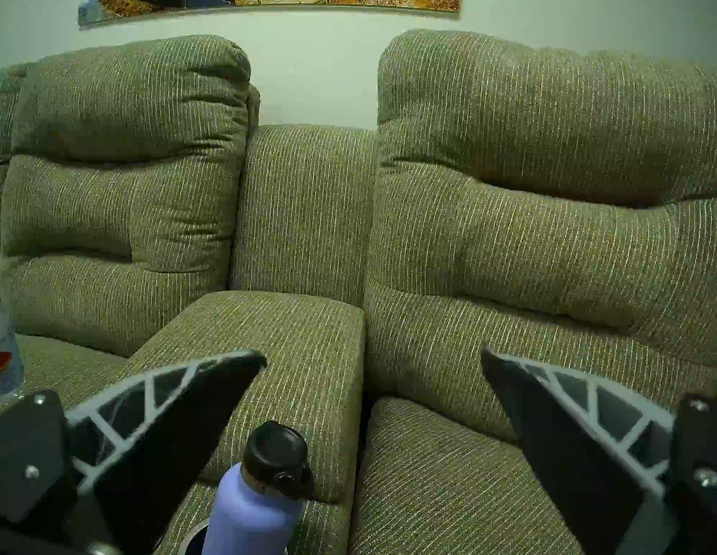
Point x=634, y=304 appears at a camera distance of 44.5 cm.
Going straight from point x=634, y=304 to point x=666, y=290 covers 4.7 cm.
Point x=490, y=118 is at a depth of 51.7 cm.
Between point x=171, y=397 and point x=367, y=215, the one more in the foreground is point x=171, y=397.
The camera is separated from point x=666, y=290 by 41.8 cm.
Out of point x=584, y=86 and point x=170, y=484, the one further from the camera is point x=584, y=86.
